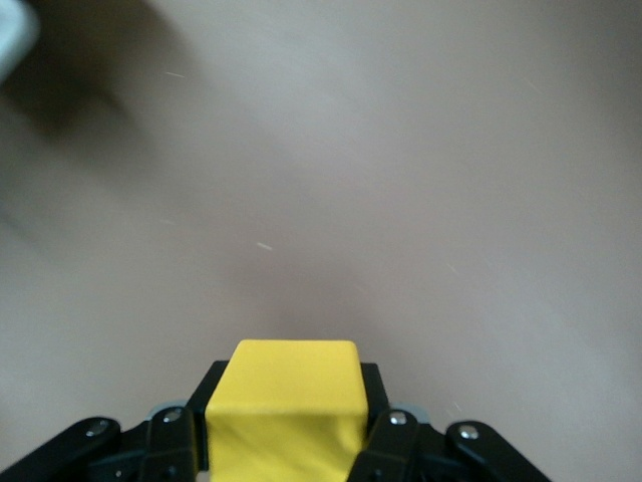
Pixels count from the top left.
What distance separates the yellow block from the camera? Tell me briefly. Its depth is about 12.6 cm.
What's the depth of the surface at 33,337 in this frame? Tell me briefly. Around 41.7 cm.
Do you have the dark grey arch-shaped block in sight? no
